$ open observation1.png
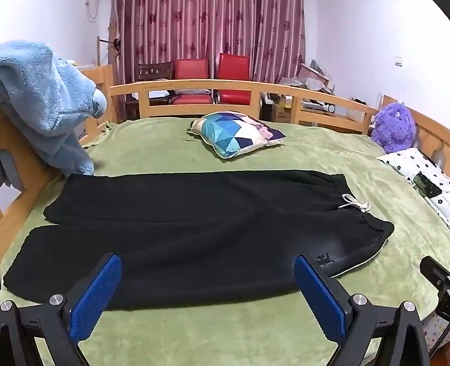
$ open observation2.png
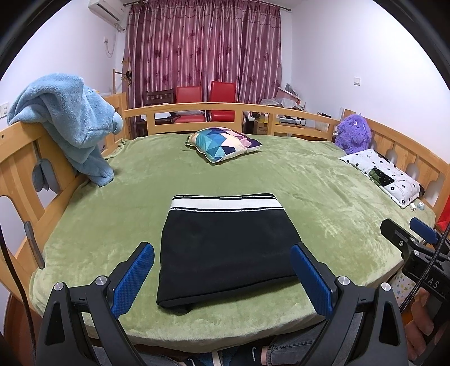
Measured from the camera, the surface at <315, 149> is 1174 mm away.
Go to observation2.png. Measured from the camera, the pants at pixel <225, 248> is 361 mm away.
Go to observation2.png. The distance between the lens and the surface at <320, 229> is 472 mm.
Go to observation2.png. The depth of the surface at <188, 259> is 336 mm.
